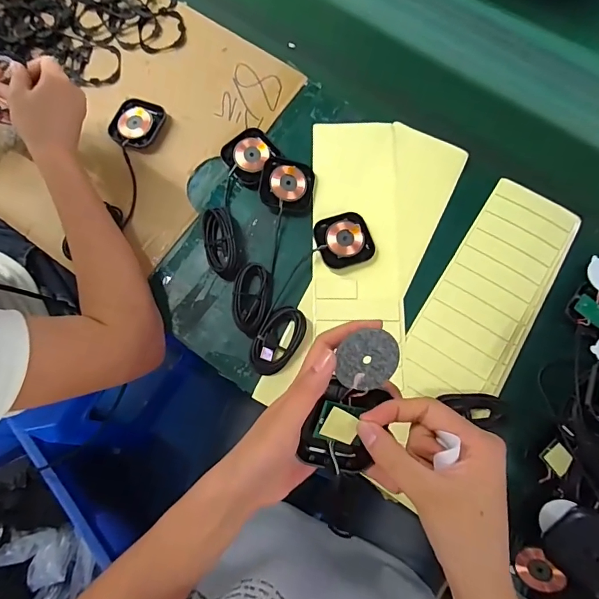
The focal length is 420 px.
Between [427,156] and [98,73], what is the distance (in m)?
0.41

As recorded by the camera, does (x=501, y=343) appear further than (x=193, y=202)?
No

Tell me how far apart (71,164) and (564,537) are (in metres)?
0.56

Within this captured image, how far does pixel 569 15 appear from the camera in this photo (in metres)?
0.60

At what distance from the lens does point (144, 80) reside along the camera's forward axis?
0.52 metres

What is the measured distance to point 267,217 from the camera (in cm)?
47.8

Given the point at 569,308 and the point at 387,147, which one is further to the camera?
the point at 387,147

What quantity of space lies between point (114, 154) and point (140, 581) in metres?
0.43

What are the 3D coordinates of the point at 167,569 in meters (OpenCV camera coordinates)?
(-0.091, 0.186, 0.289)

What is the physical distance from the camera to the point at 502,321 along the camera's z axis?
43.9 cm

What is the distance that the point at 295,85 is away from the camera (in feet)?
1.70

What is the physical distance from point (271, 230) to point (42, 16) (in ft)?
1.35

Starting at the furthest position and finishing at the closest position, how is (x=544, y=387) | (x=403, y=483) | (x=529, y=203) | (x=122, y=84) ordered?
(x=122, y=84)
(x=529, y=203)
(x=544, y=387)
(x=403, y=483)

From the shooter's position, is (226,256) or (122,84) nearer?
(226,256)

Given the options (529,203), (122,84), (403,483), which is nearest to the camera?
(403,483)

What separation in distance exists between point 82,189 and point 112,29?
0.885 ft

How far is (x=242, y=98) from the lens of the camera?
51.2 centimetres

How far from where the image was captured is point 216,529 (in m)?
0.28

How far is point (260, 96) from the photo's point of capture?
51.4 centimetres

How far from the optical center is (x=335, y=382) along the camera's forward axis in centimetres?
26.3

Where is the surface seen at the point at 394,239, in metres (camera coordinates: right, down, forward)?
(0.106, -0.067, 0.470)

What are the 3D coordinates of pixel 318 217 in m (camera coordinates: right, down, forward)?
(0.022, -0.093, 0.479)

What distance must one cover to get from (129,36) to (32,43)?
4.63 inches
